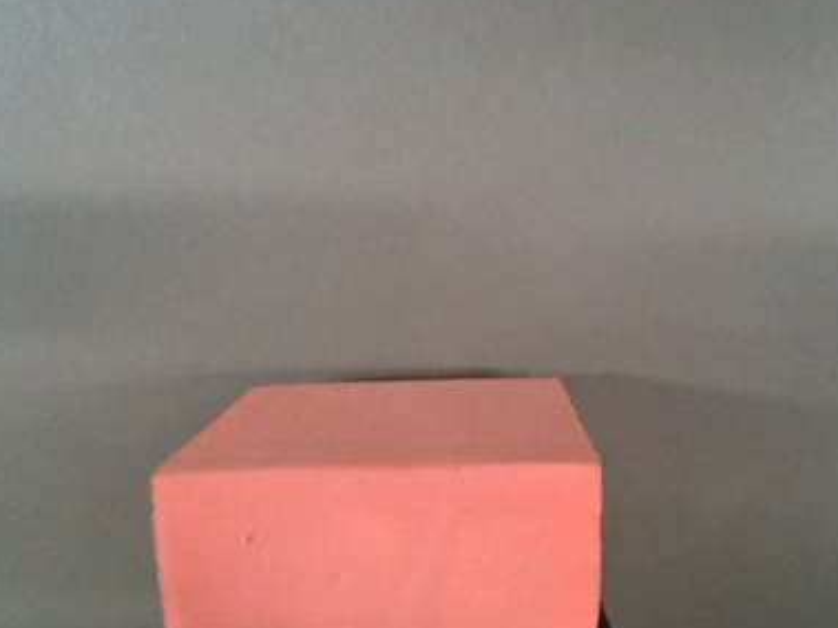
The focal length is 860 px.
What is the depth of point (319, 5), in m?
0.17
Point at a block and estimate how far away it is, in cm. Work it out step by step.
Position in the image: (381, 547)
Endpoints: (167, 623), (598, 612)
Size in pixels = √((598 − 167)² + (623 − 612)²) = 431 px
Physical size ≈ 6.0 cm
Depth = focal length × physical size / size in pixels = 860 × 6.0 / 431 = 12.0 cm
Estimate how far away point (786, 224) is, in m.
0.17
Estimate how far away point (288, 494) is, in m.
0.11
